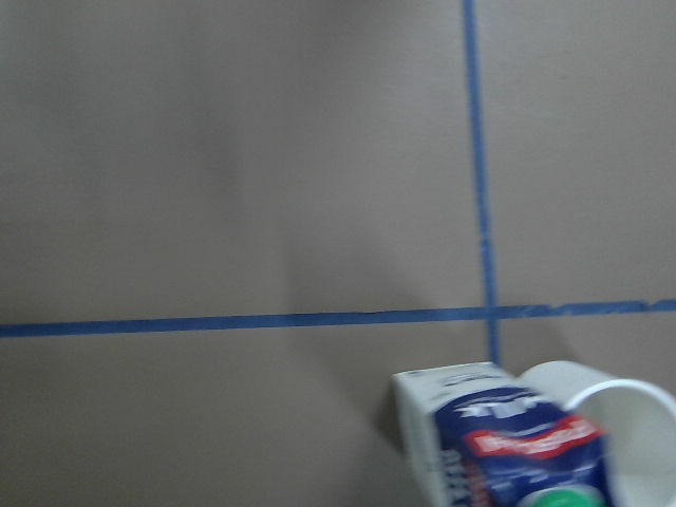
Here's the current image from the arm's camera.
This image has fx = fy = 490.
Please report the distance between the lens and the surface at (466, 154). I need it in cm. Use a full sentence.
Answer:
Seen from the camera, the surface at (466, 154) lies at a depth of 40.0 cm.
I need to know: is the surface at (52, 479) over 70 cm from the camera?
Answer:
No
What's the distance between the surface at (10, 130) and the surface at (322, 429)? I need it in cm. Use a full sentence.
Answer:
A string stretched from the surface at (10, 130) to the surface at (322, 429) would measure 34.6 cm.
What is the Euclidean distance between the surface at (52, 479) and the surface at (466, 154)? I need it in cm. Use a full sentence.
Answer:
In the real scene, the surface at (52, 479) and the surface at (466, 154) are separated by 42.0 cm, point to point.
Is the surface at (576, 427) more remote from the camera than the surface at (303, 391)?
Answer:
No
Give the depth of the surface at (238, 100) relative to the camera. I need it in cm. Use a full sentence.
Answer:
The camera depth at the surface at (238, 100) is 39.7 cm.
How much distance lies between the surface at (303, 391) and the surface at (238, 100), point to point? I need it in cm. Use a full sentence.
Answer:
The direct distance between the surface at (303, 391) and the surface at (238, 100) works out to 23.9 cm.
